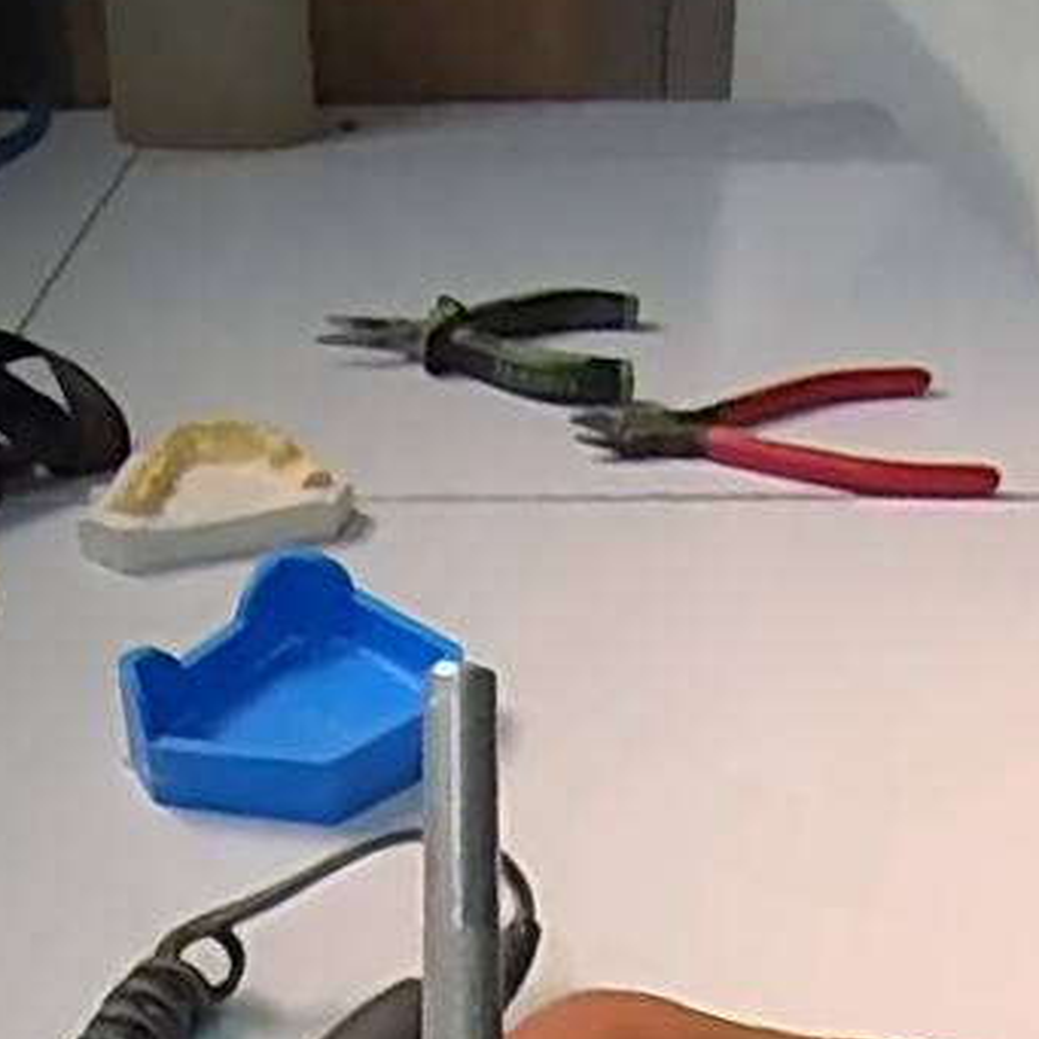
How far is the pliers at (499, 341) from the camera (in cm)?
63.0
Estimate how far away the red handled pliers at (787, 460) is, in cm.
56.2
